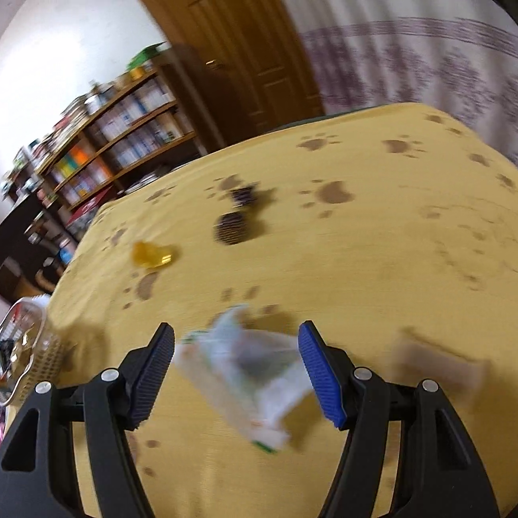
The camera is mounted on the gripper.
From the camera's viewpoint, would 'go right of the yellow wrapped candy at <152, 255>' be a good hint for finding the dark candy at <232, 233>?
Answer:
yes
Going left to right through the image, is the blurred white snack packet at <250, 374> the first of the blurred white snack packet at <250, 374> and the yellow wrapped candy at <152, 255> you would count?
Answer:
no
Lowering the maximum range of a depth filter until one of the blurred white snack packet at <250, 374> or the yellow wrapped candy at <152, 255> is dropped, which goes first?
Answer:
the yellow wrapped candy
